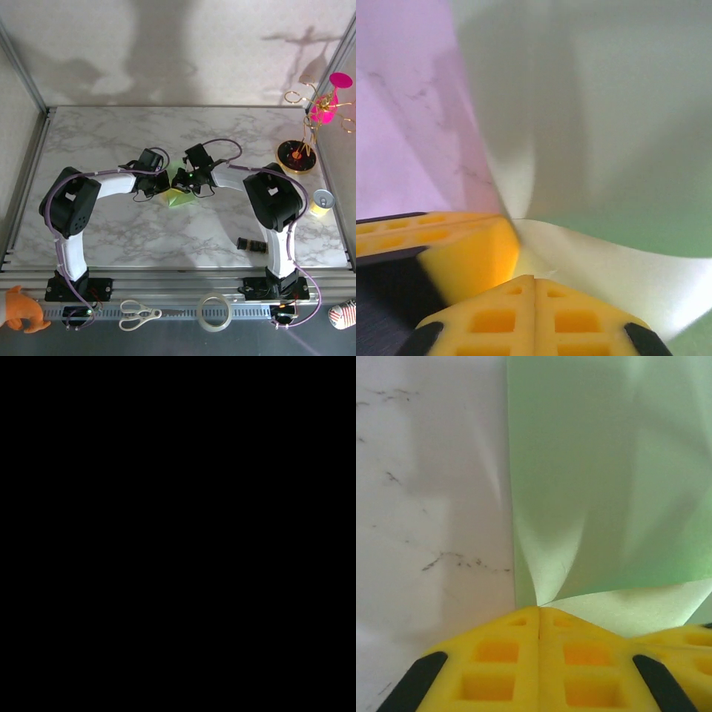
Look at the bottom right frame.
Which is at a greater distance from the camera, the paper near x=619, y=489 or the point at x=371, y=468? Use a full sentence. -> Comparing how far the paper near x=619, y=489 and the point at x=371, y=468 are from the camera, the farther is the paper near x=619, y=489.
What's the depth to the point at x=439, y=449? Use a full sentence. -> Judging by eye, the point at x=439, y=449 is 6.9 cm from the camera.
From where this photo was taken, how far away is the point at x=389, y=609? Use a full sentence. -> The depth of the point at x=389, y=609 is 7.1 cm.
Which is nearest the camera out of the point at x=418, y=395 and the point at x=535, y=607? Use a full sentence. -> Between the point at x=418, y=395 and the point at x=535, y=607, the one closer to the camera is the point at x=418, y=395.
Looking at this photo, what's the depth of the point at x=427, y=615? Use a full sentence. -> The distance between the camera and the point at x=427, y=615 comes out to 7.6 cm.
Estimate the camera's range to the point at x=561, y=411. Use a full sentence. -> From the viewpoint of this photo, the point at x=561, y=411 is 8.1 cm away.
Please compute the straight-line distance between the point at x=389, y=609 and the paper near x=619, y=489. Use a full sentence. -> From the point at x=389, y=609 to the paper near x=619, y=489 it is 7.7 cm.
